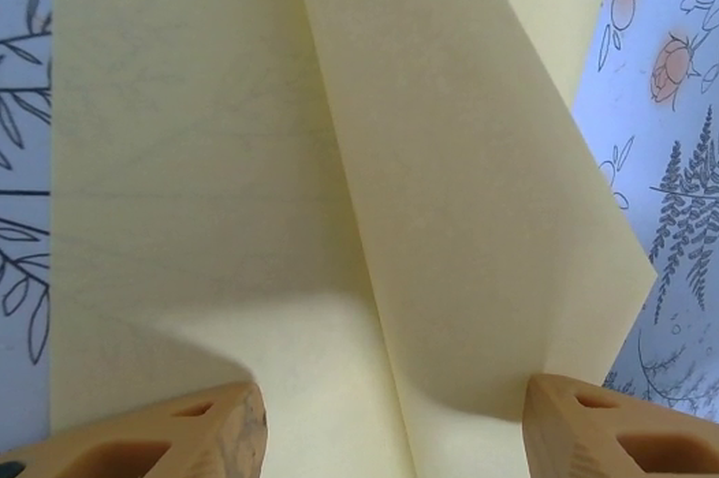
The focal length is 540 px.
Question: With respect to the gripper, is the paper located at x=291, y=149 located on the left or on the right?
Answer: Left.

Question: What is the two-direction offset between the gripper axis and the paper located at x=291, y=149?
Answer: Go 1.5 centimetres to the left and 4.4 centimetres up.

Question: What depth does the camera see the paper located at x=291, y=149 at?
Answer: I'd estimate 8.3 centimetres.

